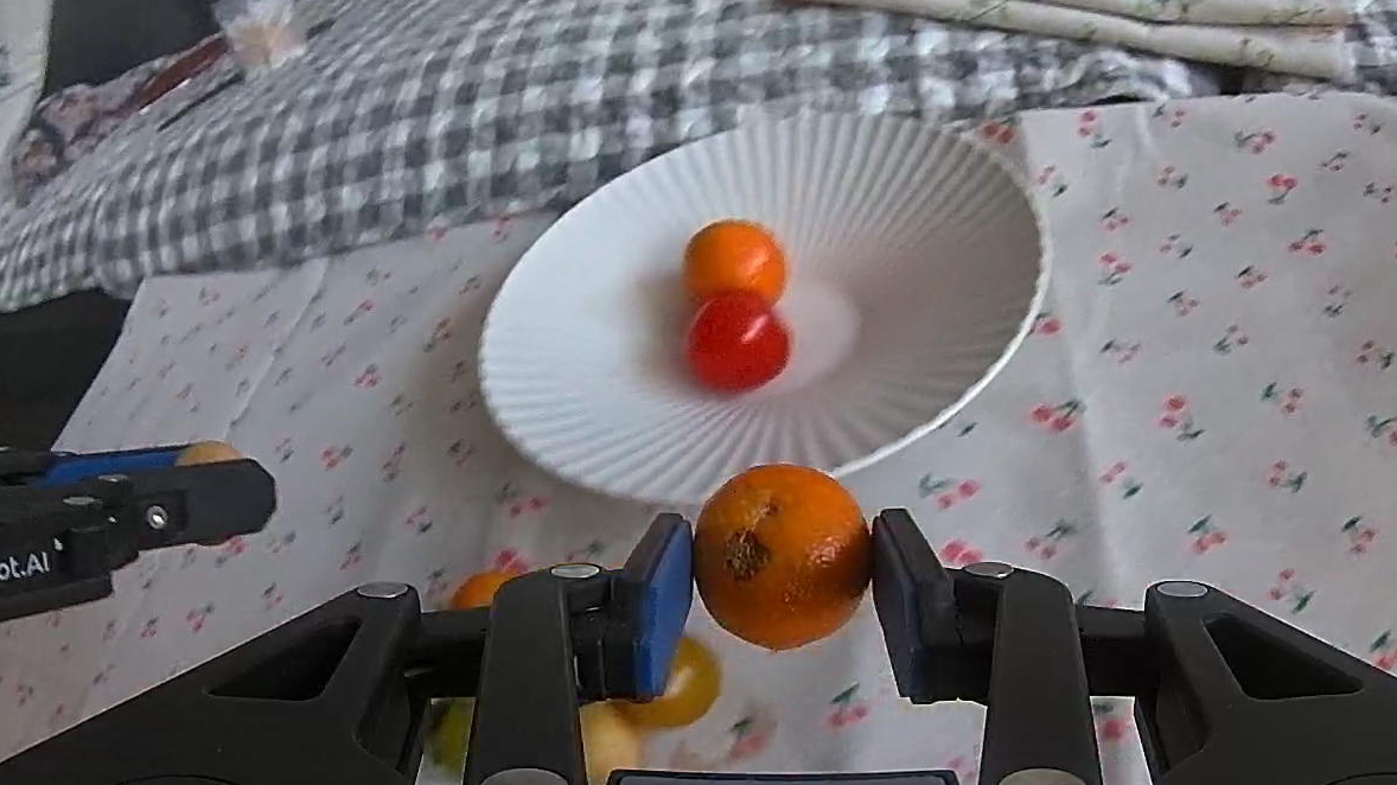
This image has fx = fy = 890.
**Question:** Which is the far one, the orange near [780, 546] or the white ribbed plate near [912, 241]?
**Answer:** The white ribbed plate is the more distant one.

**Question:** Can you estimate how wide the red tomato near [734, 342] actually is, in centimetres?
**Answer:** 3.7 centimetres wide.

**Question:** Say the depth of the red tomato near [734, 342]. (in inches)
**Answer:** 12.3 inches.

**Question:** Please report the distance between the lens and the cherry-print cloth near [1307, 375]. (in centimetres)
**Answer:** That's 26.8 centimetres.

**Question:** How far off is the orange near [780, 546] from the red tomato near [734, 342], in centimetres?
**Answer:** roughly 18.7 centimetres

